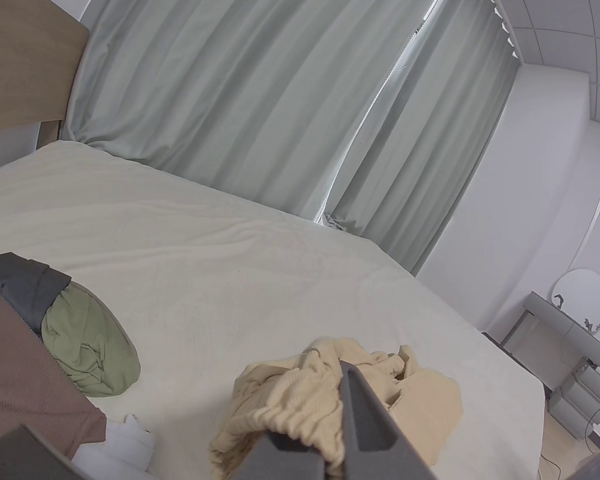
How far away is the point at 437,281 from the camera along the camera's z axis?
190.5 centimetres

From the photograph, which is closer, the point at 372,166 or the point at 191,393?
the point at 191,393

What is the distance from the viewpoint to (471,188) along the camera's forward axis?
5.784ft

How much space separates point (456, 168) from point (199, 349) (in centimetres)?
216.8

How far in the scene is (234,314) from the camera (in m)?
0.384

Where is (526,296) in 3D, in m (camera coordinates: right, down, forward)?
(2.205, 0.542, 1.503)

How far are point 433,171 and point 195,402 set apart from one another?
192.0 cm

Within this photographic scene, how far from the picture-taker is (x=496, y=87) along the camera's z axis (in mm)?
1361

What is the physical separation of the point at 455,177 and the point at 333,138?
127.6 centimetres

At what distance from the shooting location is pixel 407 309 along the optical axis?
73.8 centimetres

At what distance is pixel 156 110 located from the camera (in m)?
0.834

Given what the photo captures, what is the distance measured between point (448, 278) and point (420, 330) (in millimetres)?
1575

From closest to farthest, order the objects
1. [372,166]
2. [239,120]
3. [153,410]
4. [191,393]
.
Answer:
[153,410]
[191,393]
[239,120]
[372,166]

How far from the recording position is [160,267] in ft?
1.308

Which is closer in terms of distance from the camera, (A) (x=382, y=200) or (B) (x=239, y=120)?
(B) (x=239, y=120)

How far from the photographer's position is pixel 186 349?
27.7 centimetres

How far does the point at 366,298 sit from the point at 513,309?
2.175 m

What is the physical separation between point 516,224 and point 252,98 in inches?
86.32

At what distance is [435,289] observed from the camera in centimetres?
190.6

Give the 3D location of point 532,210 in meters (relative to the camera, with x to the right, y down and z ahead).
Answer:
(1.954, -0.271, 1.300)

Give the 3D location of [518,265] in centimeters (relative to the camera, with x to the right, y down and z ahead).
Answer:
(184.1, 20.3, 137.2)

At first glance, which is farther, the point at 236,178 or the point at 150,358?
the point at 236,178

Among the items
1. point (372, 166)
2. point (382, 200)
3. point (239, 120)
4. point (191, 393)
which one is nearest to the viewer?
point (191, 393)
